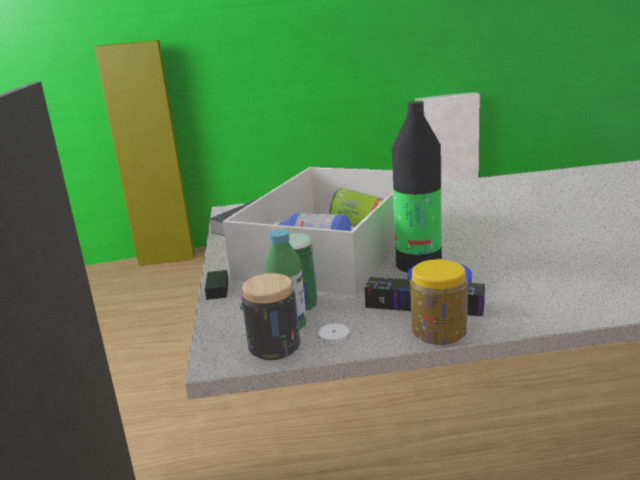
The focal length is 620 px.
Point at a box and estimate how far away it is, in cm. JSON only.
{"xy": [216, 284], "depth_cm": 112.5}
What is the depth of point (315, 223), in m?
1.19
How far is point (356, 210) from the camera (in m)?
1.27
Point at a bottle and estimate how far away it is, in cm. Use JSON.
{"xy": [417, 190], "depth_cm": 109.4}
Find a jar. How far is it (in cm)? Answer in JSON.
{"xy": [270, 316], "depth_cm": 88.3}
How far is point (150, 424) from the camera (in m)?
2.20
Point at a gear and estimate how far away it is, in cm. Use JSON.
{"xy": [334, 334], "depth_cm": 95.2}
